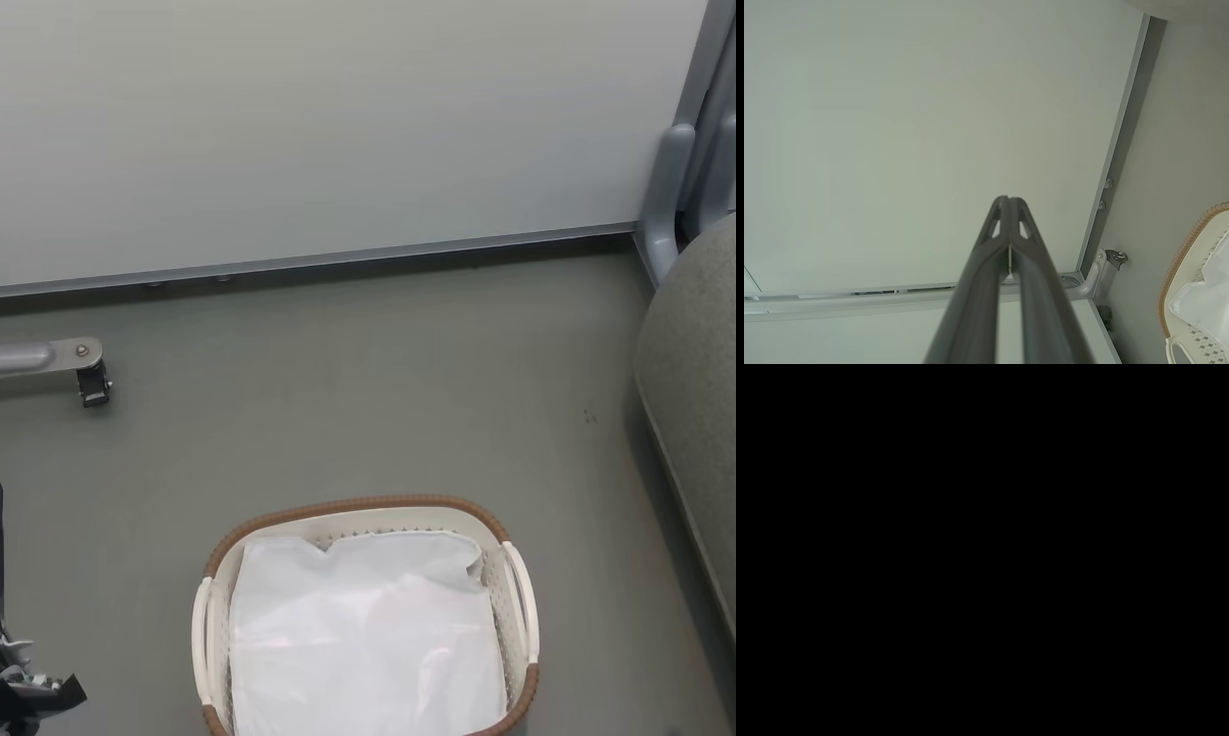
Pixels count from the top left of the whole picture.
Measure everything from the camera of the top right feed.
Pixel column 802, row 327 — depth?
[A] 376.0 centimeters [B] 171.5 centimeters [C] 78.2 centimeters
[C] 78.2 centimeters
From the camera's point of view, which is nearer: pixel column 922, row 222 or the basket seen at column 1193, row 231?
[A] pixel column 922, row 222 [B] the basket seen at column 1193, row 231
[B] the basket seen at column 1193, row 231
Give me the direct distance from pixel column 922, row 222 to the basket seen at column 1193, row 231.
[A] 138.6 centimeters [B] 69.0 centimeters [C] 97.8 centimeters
[B] 69.0 centimeters
